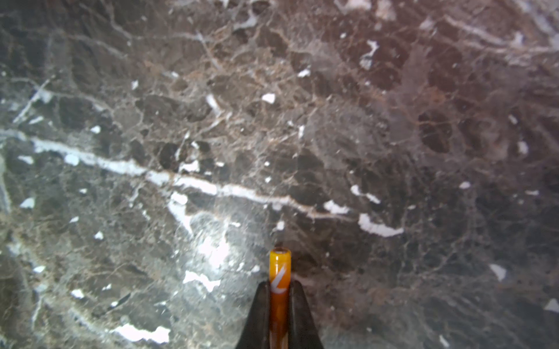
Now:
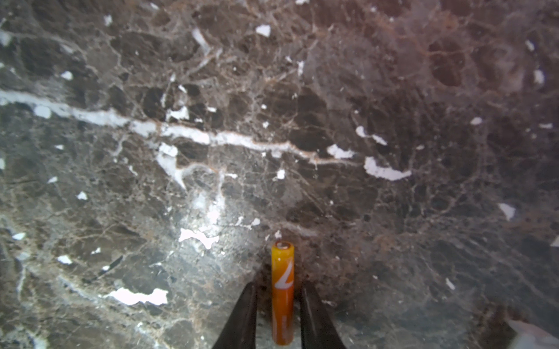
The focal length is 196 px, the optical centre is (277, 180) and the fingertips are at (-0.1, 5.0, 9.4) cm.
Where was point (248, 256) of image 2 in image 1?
[247, 302]
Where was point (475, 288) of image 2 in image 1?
[469, 347]
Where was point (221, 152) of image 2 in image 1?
[226, 202]
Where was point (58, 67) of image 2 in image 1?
[89, 122]
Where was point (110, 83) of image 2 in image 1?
[132, 137]
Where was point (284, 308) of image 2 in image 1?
out of view
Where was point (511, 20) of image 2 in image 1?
[494, 97]
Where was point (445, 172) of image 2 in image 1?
[436, 231]
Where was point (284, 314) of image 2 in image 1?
out of view
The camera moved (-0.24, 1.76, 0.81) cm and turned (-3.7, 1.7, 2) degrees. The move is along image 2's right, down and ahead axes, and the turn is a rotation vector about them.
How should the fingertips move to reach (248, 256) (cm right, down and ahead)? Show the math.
Same point in image 1: (247, 302)
Lens distortion: small, but non-square pixels can throw off triangulation
Depth by eye ≈ 9.7 cm
Right of the camera ≈ -1.4 cm
Down from the camera ≈ 3.5 cm
From the fingertips = (right, down, depth) - fingertips = (-1.4, 3.5, 9.7) - (-0.1, 5.0, 9.4) = (-1.3, -1.5, 0.3) cm
Is that point where the fingertips would close? maybe
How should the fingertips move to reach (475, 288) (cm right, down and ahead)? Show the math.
Same point in image 1: (469, 347)
Lens distortion: small, but non-square pixels can throw off triangulation
Depth by eye ≈ 9.3 cm
Right of the camera ≈ 9.4 cm
Down from the camera ≈ 4.8 cm
From the fingertips = (right, down, depth) - fingertips = (9.4, 4.8, 9.3) - (-0.1, 5.0, 9.4) = (9.5, -0.2, -0.1) cm
Is that point where the fingertips would close? no
